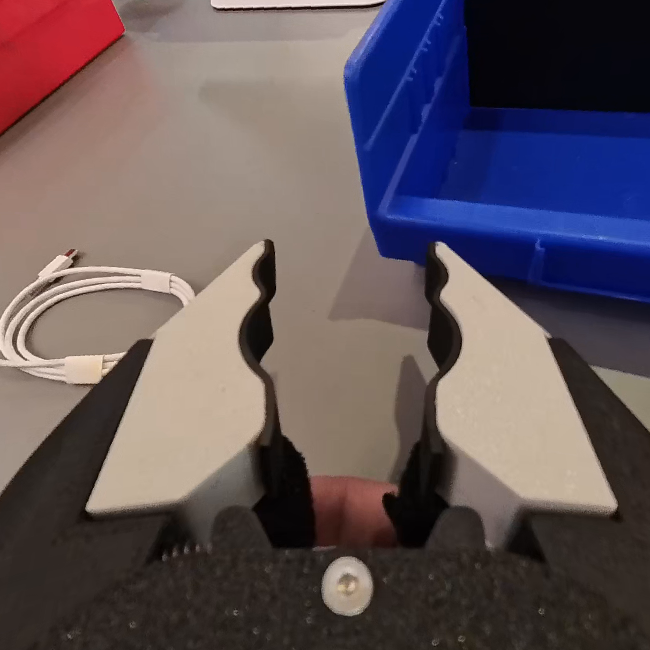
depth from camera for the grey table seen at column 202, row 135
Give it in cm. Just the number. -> 32.2
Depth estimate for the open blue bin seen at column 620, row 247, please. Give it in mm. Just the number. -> 132
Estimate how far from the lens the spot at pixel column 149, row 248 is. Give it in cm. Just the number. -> 26.7
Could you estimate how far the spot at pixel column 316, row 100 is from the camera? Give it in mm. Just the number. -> 314
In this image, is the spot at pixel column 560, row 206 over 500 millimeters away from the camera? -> No.
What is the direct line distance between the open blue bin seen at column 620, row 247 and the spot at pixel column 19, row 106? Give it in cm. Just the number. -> 50.1
